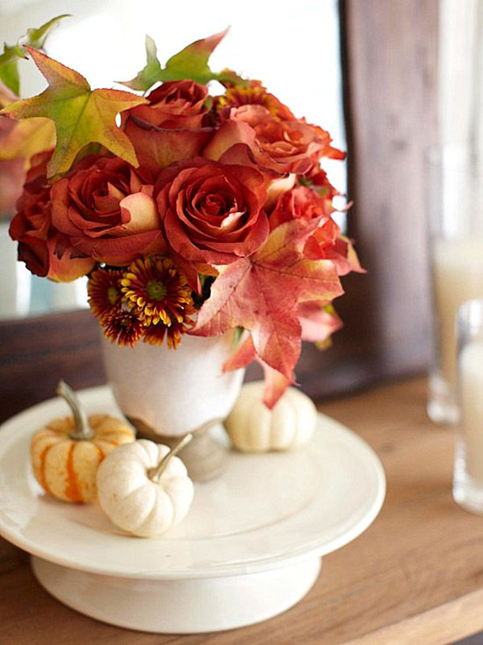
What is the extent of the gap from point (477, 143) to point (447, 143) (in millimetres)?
43

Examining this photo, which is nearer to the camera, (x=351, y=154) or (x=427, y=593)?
(x=427, y=593)

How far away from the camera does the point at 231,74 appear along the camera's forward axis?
69cm

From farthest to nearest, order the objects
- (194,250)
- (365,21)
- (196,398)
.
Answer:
1. (365,21)
2. (196,398)
3. (194,250)

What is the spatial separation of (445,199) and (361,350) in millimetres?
216

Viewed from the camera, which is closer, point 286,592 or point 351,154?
point 286,592

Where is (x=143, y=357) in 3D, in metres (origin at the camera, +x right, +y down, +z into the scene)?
(-0.08, 0.03, 0.70)

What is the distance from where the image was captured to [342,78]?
100 cm

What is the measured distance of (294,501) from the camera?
0.75 m

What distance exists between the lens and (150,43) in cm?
66

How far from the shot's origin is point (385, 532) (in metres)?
0.79

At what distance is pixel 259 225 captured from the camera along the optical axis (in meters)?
0.62

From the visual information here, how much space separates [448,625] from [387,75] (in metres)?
0.64

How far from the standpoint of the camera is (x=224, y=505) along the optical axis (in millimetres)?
746

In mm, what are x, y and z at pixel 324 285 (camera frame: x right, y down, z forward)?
(62, -28, 638)

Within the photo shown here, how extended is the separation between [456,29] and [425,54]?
0.18m

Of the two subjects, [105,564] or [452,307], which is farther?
[452,307]

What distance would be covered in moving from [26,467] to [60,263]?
23 centimetres

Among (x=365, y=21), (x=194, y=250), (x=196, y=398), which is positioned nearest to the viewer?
(x=194, y=250)

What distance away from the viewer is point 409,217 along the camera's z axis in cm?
109

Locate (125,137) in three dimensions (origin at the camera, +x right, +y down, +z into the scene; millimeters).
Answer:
(-81, -130, 601)

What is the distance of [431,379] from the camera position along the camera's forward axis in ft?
3.42

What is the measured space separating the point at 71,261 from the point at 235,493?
27 centimetres
